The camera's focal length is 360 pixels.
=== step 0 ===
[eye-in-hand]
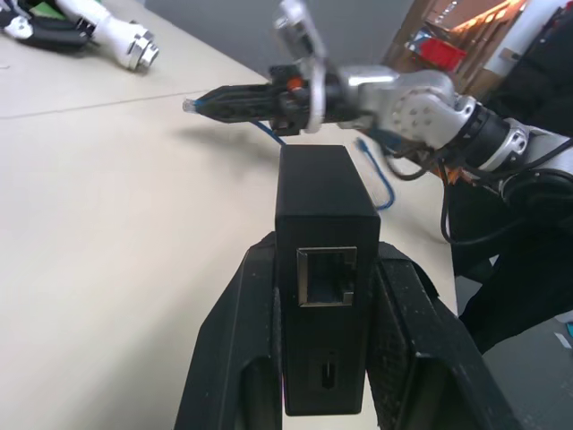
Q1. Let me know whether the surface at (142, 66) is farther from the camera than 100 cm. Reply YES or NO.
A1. NO

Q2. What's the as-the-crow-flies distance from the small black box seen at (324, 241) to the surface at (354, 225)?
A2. About 0.7 cm.

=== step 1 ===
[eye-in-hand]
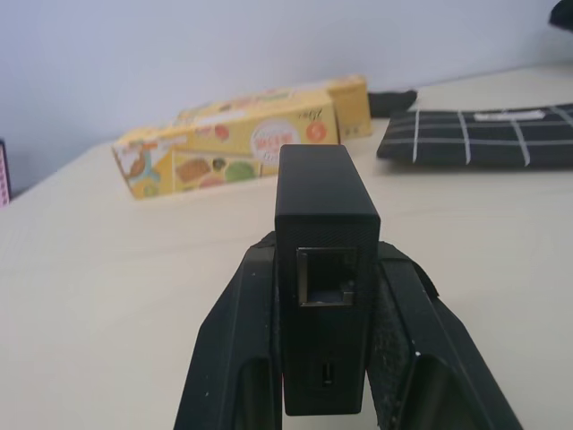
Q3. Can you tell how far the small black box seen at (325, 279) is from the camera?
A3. Its depth is about 7.0 cm.

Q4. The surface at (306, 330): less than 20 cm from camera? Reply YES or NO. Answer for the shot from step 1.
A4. YES

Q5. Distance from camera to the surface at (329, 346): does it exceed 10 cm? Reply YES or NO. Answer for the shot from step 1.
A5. NO

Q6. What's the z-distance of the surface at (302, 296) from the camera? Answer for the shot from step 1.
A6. Depth: 7.1 cm.

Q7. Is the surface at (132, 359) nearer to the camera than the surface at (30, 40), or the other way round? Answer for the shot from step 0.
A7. The closer one is the surface at (132, 359).

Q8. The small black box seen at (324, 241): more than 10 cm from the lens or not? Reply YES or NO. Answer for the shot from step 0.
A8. NO

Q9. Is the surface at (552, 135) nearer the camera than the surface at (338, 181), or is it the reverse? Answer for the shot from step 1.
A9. The surface at (338, 181), I think.

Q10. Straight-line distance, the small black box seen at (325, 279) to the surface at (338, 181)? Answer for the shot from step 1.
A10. About 2.5 cm, straight-line.

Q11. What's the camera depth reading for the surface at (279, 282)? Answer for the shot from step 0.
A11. Close to 7.3 cm.

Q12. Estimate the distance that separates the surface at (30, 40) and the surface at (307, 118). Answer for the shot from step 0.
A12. Approximately 35.2 cm.

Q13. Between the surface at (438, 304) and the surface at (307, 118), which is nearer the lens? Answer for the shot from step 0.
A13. The surface at (438, 304) is closer to the camera.

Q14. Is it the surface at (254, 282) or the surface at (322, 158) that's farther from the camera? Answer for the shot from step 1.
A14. My answer is the surface at (322, 158).

